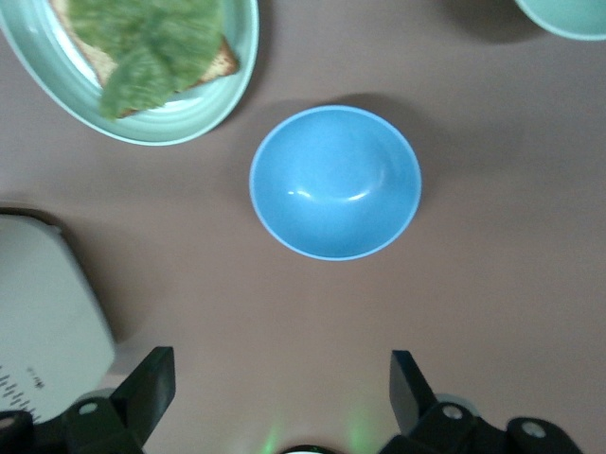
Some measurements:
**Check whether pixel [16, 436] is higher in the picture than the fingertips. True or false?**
False.

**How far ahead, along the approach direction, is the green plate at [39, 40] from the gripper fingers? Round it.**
It's 14 centimetres.

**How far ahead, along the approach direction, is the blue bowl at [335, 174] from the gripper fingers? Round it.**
It's 17 centimetres.

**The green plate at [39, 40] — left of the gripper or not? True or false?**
true

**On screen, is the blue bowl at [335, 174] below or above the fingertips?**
In the photo, the blue bowl at [335, 174] is above the fingertips.

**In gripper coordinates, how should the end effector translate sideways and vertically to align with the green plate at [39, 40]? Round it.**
Move the gripper 20 centimetres left and 20 centimetres up.

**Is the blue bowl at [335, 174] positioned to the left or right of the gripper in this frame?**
For the blue bowl at [335, 174], it's right.

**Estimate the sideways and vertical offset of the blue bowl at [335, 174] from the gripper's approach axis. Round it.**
To line the gripper up with the blue bowl at [335, 174] in its own frame, it should move 4 centimetres right and 10 centimetres up.

